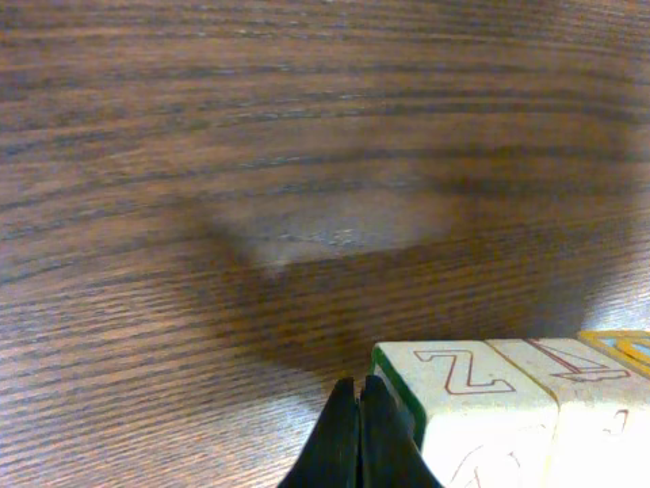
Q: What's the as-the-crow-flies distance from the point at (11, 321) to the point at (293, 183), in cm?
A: 5.4 centimeters.
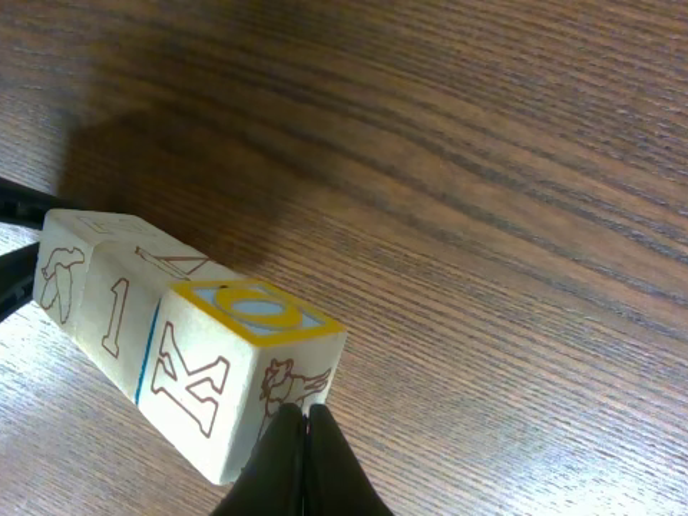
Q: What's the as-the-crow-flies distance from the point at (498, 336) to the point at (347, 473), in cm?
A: 9.0 centimeters.
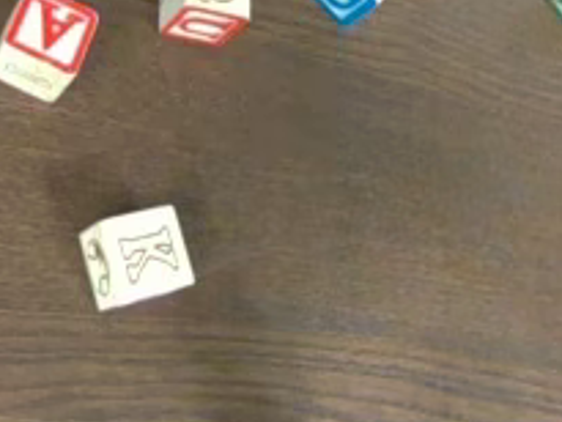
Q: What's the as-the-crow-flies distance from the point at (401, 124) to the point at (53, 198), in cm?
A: 17.7 centimeters.
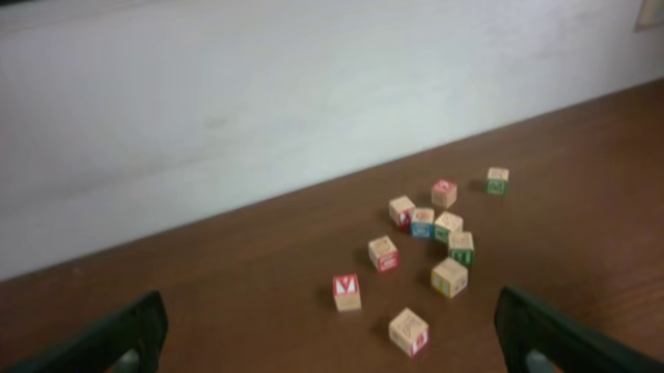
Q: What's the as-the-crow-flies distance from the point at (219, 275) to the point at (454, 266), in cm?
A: 33.9 centimeters.
